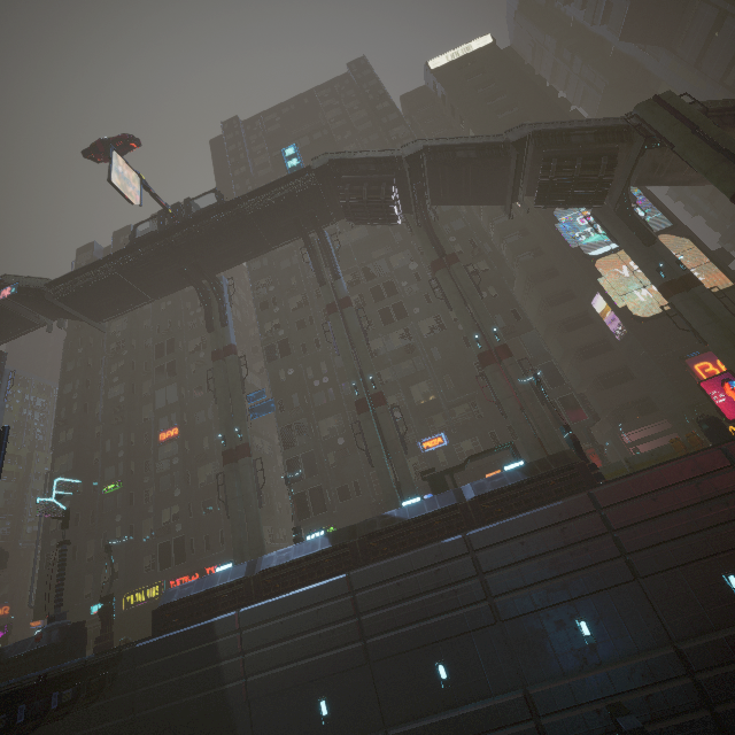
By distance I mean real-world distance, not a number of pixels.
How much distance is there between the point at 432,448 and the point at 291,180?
79.1 feet

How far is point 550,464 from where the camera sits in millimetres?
18438

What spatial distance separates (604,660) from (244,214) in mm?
33788

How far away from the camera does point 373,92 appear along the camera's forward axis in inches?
1976

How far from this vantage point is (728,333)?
22.4 m

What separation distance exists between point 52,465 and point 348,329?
34418 millimetres

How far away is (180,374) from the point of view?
39.0 meters

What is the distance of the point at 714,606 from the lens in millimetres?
14453

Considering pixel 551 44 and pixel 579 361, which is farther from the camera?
pixel 551 44

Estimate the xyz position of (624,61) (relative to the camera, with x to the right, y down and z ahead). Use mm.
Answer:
(40575, -48381, 58094)

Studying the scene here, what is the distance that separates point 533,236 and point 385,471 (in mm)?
30391

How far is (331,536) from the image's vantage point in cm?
1972

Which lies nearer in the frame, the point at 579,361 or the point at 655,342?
the point at 655,342

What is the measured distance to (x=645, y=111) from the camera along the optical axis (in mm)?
21141

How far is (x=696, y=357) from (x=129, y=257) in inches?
1763

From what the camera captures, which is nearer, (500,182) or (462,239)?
(500,182)

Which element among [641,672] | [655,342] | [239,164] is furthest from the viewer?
[239,164]

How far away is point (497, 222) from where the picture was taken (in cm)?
4138

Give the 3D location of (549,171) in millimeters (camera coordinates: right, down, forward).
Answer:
(12042, -12954, 24312)

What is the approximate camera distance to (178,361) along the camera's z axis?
39.5 meters

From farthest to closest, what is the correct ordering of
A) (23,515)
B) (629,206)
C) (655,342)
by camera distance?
(23,515)
(655,342)
(629,206)

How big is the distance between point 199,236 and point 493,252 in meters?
27.1

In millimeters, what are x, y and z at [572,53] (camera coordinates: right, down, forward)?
(35334, -54139, 63344)
